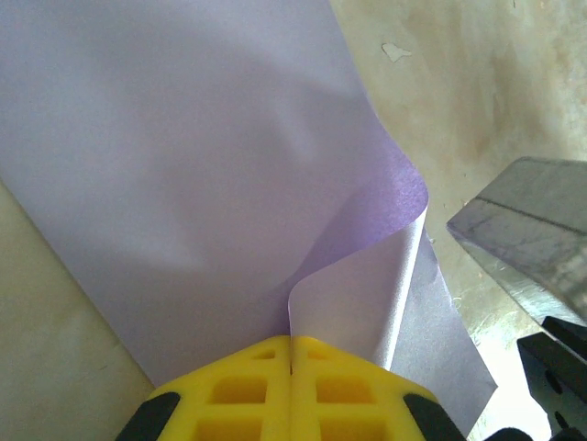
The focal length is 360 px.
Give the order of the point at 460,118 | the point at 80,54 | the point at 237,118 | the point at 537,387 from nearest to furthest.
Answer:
1. the point at 80,54
2. the point at 237,118
3. the point at 537,387
4. the point at 460,118

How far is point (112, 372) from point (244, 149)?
0.058 metres

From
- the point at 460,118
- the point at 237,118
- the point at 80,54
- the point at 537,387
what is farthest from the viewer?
the point at 460,118

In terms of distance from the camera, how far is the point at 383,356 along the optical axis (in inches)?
4.66

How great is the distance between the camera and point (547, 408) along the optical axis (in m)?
0.112

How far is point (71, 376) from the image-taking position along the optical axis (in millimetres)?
69

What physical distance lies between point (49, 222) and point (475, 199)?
0.295ft

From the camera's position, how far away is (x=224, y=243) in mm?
88

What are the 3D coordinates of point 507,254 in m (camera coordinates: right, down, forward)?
(0.038, 0.005, 0.061)

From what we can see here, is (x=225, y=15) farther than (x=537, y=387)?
No

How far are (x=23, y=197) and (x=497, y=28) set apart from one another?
0.686 feet

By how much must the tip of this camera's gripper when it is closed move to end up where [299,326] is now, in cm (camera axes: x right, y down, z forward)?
(0.2, -0.6, 0.6)

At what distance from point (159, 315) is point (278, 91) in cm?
6.5

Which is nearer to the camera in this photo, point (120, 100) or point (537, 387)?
point (120, 100)

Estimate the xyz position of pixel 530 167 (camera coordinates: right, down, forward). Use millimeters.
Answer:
(51, -12, 75)

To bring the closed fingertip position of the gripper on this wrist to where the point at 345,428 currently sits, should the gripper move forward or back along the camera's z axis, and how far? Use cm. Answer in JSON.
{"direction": "back", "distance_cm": 3.4}

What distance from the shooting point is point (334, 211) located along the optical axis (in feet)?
0.357

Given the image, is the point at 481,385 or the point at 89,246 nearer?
the point at 89,246

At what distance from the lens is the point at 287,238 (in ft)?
0.323

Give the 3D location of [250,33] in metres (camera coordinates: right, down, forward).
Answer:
(-0.010, -0.050, 0.094)

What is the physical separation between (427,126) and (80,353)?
0.133 metres

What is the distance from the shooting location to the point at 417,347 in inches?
5.15

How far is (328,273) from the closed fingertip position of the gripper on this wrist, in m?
0.026

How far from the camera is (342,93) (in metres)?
0.113

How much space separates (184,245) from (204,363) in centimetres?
2.8

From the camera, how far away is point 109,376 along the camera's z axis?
0.073m

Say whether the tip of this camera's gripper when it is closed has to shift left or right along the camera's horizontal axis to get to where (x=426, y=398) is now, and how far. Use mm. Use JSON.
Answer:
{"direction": "right", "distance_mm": 24}
